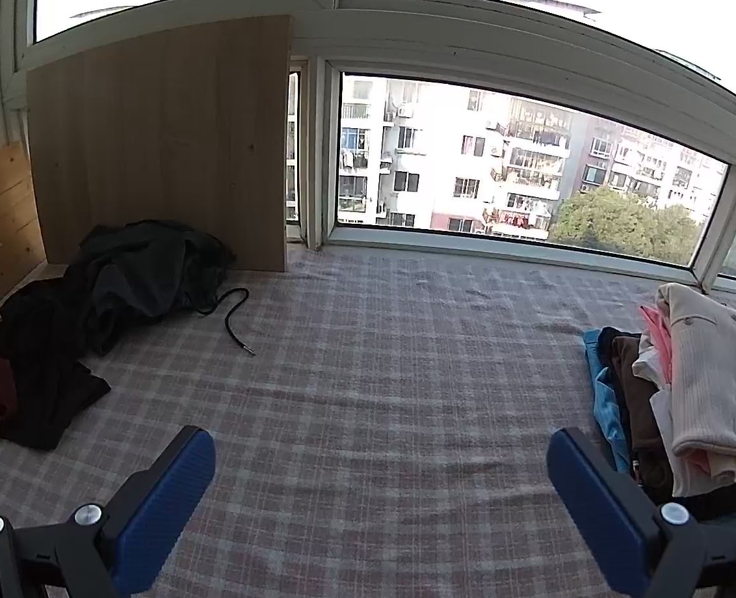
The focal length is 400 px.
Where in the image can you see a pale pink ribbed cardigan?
[729, 387]

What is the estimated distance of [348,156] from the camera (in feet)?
2.31

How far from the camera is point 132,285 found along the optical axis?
48.2 cm

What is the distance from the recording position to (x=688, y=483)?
27.2cm

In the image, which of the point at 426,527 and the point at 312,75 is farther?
the point at 312,75

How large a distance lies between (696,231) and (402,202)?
28.83 inches

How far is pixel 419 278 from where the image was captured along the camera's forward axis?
0.67 m

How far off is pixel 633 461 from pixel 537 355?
21.9 cm

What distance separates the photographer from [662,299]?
44.9cm

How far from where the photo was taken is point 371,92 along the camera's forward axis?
0.63 metres

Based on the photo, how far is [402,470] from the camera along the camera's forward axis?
37.5 centimetres

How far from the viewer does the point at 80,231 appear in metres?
0.61

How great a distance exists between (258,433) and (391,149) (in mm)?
534

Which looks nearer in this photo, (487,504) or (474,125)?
(487,504)

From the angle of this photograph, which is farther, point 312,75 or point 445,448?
point 312,75

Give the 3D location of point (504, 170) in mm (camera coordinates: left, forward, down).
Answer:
(-258, 706, -247)

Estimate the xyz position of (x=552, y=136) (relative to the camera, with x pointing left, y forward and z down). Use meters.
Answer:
(-0.346, 0.658, -0.311)

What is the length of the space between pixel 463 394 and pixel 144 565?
0.44 m
